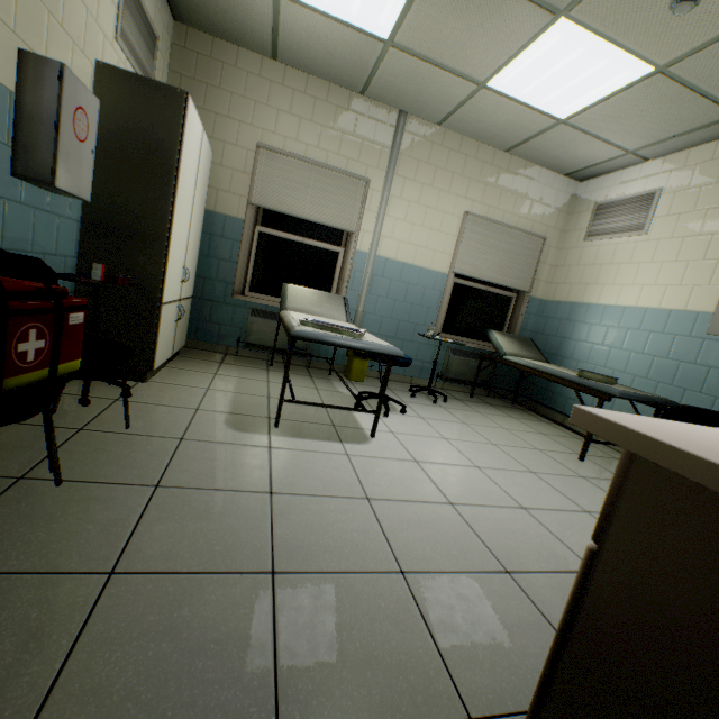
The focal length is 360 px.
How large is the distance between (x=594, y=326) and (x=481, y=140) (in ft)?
9.05

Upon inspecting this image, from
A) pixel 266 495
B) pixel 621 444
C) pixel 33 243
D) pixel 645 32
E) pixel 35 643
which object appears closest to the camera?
pixel 621 444

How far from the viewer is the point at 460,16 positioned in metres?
2.80

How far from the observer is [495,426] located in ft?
12.8

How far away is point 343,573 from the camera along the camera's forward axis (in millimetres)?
1339

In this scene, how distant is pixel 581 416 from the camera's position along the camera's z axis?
775mm

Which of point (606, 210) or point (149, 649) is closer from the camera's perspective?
point (149, 649)

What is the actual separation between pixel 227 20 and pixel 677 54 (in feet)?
12.6

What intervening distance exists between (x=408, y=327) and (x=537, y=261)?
216 cm

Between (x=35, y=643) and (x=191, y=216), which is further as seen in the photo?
(x=191, y=216)

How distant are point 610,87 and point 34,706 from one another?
4.93 meters

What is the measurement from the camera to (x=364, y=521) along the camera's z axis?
1682 millimetres

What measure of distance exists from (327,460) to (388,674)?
127 cm

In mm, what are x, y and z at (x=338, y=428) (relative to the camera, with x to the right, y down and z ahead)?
(-161, 536, 2787)

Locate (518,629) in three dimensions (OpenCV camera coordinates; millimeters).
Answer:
(558, 949, 1263)

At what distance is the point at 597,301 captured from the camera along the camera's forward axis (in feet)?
14.9

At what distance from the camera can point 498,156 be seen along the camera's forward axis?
15.6 feet

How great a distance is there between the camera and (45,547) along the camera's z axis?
45.9 inches

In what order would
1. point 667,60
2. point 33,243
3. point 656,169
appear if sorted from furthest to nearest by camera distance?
point 656,169, point 667,60, point 33,243

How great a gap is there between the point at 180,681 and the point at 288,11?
4458 millimetres

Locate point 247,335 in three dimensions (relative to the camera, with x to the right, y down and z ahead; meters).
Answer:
(-1.35, -0.29, 4.33)

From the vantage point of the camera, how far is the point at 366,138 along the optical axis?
432cm

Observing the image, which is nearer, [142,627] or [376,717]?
[376,717]
